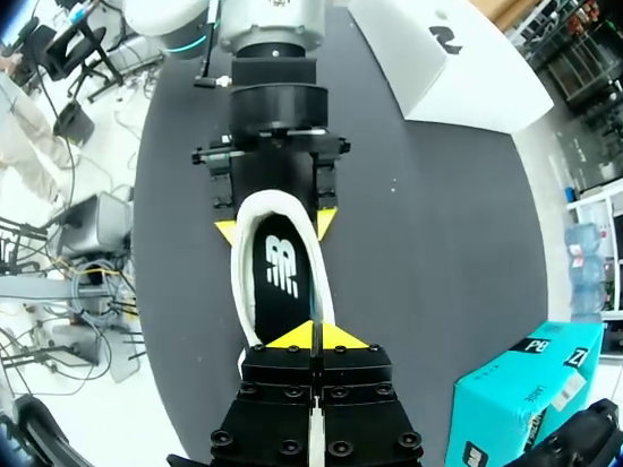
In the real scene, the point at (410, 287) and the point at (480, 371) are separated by 19.6 cm, point to point.
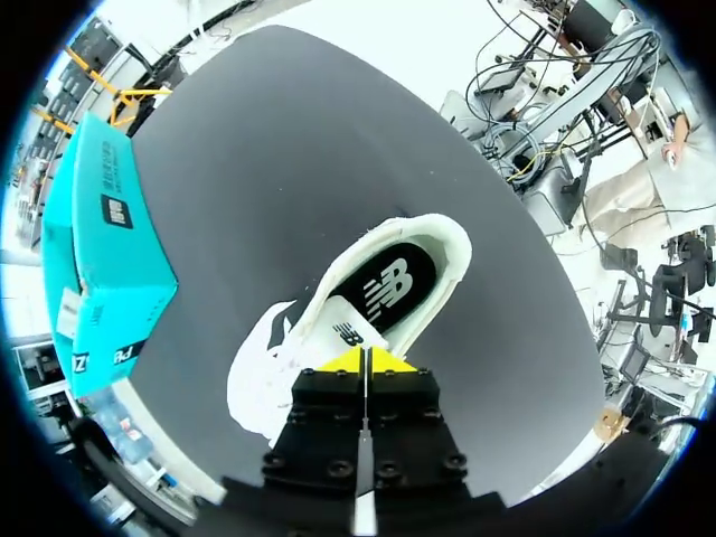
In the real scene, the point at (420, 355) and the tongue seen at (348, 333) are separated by 11.7 cm, point to point.
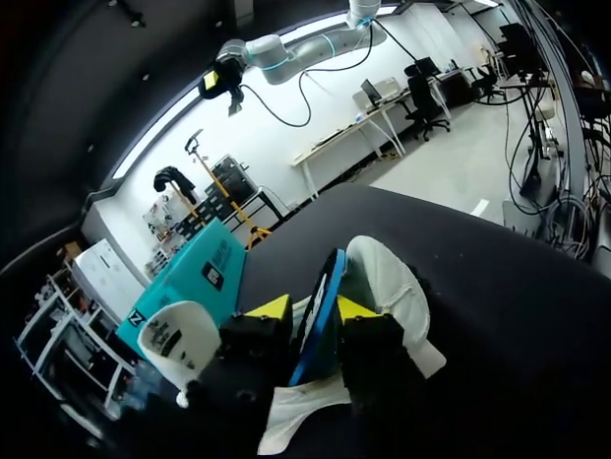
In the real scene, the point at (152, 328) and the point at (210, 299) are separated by 28.1 cm, point to point.
